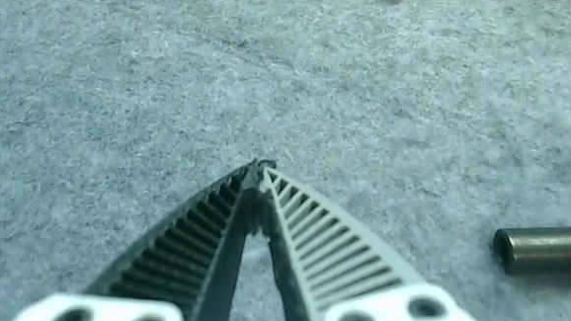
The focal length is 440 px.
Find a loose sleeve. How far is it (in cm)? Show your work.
Pixel: (545, 251)
Opposite edges: (545, 227), (547, 273)
Size in pixels = sqrt((547 - 545)^2 + (273 - 227)^2) = 46 px
Real size ≈ 1.8 cm
Depth = focal length * real size / size in pixels = 440 * 1.8 / 46 = 17.2 cm
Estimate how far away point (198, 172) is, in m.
0.21
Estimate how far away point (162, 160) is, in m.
0.21
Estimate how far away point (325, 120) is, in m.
0.22
